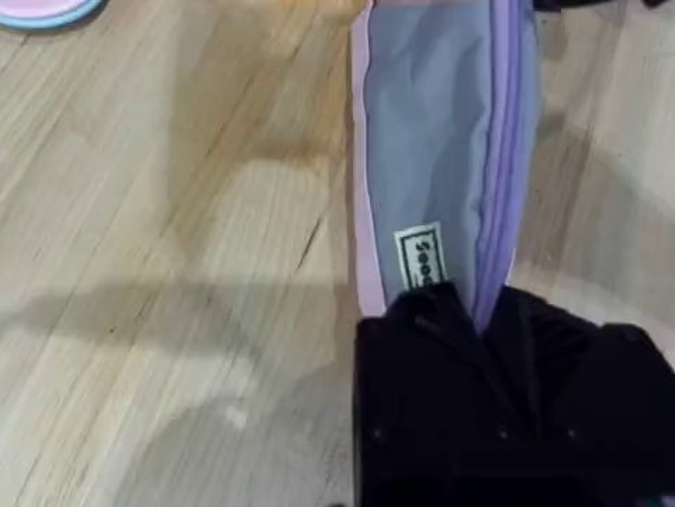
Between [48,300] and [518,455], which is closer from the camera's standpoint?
[518,455]

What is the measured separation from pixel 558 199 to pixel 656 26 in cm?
15.6

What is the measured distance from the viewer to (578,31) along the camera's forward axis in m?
0.332

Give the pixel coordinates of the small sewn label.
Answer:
[421,259]

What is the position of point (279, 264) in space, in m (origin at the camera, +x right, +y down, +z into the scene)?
(-0.030, 0.005, 0.260)

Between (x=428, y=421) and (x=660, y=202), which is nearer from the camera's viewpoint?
(x=428, y=421)

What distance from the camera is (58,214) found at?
245 millimetres

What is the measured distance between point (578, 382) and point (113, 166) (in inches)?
8.97

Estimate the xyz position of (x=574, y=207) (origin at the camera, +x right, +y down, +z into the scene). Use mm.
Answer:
(140, -27, 301)

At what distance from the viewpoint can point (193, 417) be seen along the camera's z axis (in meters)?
0.236

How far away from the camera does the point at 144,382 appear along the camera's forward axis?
236mm

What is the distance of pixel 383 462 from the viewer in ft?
0.327

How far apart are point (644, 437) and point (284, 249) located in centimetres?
18.8

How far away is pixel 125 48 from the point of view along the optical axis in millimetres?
270

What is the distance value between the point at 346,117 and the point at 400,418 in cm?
20.7

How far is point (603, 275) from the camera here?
0.968 feet

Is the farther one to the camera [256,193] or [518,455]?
[256,193]

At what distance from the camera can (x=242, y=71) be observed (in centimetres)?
28.0
